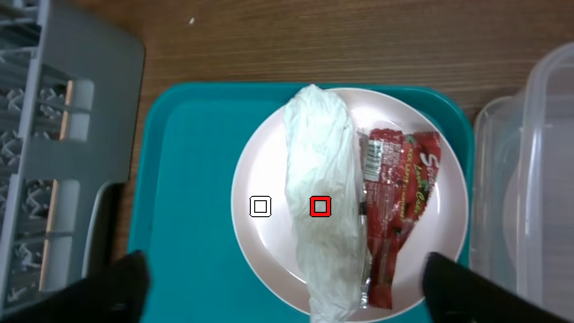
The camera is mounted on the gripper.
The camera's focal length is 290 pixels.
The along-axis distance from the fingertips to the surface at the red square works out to 12.7 centimetres.
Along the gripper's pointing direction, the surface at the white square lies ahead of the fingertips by 14.6 centimetres.
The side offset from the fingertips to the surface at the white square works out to 2.2 centimetres to the left.
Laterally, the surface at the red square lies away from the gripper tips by 2.9 centimetres to the right.
